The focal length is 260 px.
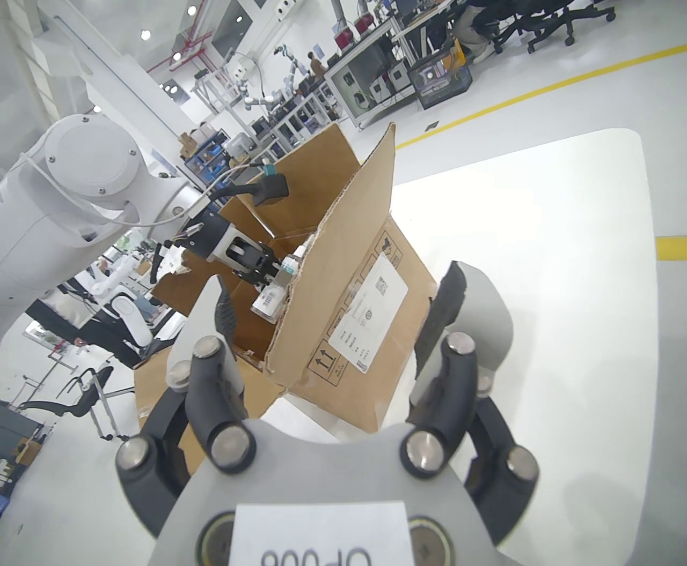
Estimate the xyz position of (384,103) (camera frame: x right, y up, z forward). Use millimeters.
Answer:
(728, 2472, 3466)

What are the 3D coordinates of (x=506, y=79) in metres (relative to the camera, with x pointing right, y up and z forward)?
(1.666, 1.916, 2.230)

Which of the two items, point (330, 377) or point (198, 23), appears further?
point (198, 23)

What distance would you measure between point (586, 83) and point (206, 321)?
2.67 m

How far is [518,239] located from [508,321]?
0.37 meters

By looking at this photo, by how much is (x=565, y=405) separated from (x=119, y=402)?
3.75 metres

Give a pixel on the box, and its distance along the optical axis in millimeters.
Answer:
[371, 321], 290 millimeters

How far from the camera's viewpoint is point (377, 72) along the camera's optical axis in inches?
135.30

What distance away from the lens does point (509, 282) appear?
0.34m

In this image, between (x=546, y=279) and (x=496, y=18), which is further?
(x=496, y=18)

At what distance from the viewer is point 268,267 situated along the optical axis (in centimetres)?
32.5

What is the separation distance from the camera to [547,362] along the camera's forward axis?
268 mm

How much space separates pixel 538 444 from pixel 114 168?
474mm

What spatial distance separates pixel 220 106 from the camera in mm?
5578

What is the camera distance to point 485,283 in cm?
9.0

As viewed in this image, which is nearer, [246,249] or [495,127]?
[246,249]

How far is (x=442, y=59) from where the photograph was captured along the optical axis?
2.40 meters

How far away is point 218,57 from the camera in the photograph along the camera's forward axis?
18.360ft
